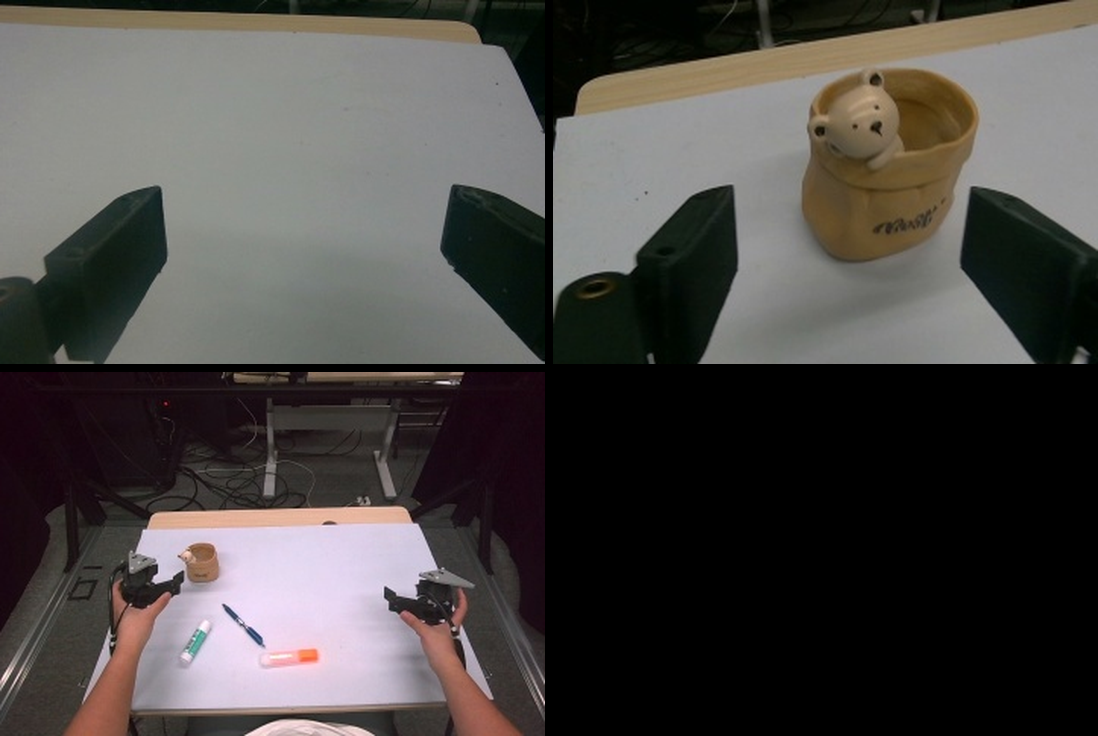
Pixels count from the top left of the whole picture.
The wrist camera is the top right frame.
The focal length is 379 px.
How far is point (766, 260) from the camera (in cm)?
21.3
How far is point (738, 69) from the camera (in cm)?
38.0
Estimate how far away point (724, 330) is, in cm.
18.6
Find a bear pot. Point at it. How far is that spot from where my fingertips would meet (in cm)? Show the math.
Where the fingertips would meet: at (859, 215), depth ≈ 11.2 cm
Bear pot: at (891, 164), depth ≈ 17.1 cm
Forward = object depth − fingertip depth = 17.1 − 11.2 = 5.9 cm
Right of the fingertips ≈ 2.0 cm
Down from the fingertips ≈ -2.2 cm
Total distance = √(forward² + right² + down²) = √(5.9² + 2.0² + (-2.2)²) = 6.6 cm
